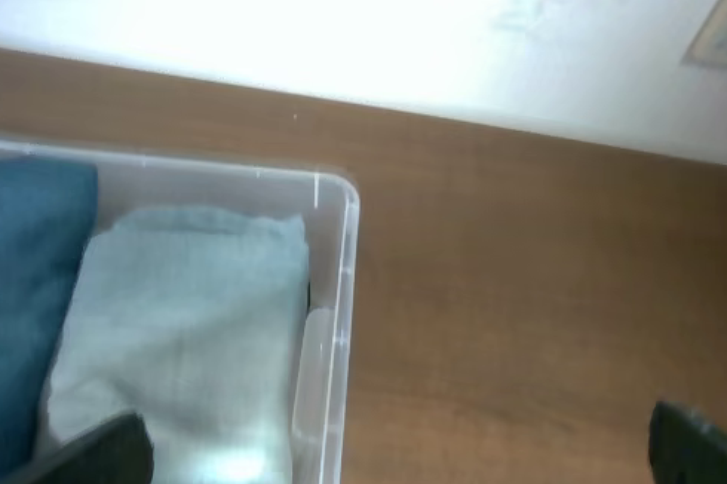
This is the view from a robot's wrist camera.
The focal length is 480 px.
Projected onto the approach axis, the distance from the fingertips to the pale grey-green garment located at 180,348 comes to 165 mm.
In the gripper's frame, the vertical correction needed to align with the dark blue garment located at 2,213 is 23 mm down.
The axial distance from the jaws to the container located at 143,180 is 275 mm.
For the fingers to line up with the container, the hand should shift 176 mm to the left.
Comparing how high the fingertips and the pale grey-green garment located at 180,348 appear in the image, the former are lower.
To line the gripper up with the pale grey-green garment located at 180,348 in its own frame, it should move 119 mm to the left and 93 mm down.
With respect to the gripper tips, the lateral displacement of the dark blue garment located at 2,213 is 234 mm to the left.
